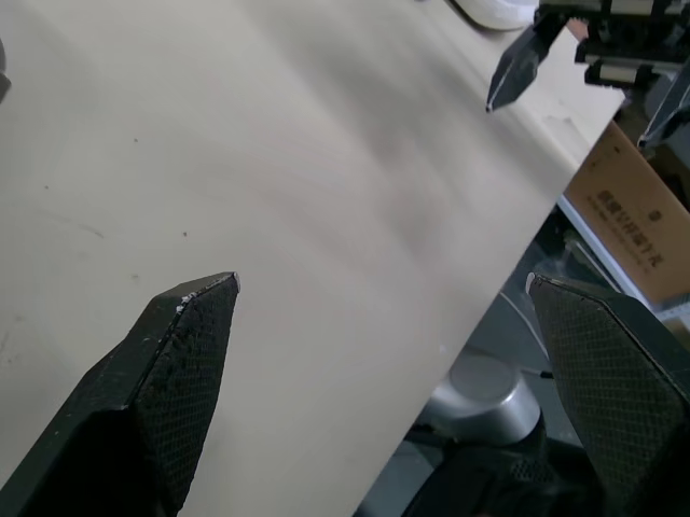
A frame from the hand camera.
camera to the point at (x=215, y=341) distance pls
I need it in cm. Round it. 8 cm.
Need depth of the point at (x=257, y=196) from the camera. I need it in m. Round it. 0.20 m.
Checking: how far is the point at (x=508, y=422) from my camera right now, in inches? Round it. 15 in.
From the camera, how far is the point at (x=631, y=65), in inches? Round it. 9 in.
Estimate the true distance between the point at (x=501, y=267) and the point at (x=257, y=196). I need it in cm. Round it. 16 cm.
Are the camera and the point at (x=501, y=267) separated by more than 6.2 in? Yes.
